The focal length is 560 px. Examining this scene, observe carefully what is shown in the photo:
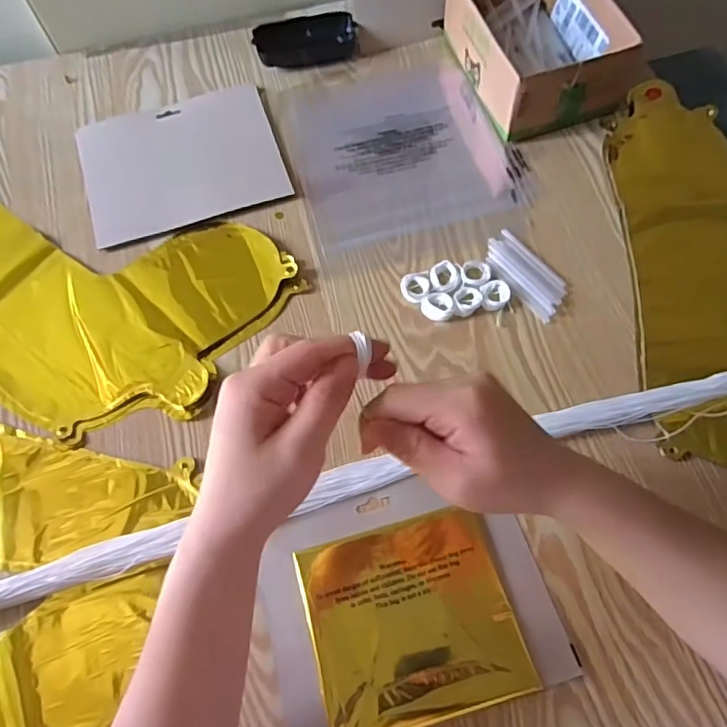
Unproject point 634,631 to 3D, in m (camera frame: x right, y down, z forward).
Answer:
(0.186, 0.185, 0.369)

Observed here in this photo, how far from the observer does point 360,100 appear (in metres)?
0.64

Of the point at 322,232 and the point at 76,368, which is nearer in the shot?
the point at 76,368

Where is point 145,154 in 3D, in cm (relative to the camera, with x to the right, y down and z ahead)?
(-22.8, -21.6, 62.0)

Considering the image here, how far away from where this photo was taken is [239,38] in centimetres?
69.7

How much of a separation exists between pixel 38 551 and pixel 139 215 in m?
0.34

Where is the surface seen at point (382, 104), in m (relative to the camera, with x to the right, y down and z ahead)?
(0.022, -0.275, 0.635)

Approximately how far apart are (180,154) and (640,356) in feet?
1.64

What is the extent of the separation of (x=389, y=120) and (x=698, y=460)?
1.462ft

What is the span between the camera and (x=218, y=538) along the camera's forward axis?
257 mm

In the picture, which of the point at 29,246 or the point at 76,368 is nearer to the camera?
the point at 76,368

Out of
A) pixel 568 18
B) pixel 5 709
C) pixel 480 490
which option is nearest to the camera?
pixel 480 490

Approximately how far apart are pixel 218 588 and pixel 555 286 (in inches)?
14.83

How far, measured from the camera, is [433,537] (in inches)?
19.65

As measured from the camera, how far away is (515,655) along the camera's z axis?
364 millimetres

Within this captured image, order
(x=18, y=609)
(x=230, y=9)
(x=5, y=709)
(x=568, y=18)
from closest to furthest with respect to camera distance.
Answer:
(x=5, y=709)
(x=18, y=609)
(x=568, y=18)
(x=230, y=9)

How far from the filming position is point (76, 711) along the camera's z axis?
1.202 feet

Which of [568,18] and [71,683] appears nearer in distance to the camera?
[71,683]

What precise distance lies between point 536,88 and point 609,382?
286 millimetres

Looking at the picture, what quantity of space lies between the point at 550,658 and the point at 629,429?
18.4cm

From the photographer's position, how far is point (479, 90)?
618mm

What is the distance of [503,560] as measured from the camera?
15.49 inches

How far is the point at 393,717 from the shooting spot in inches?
13.83
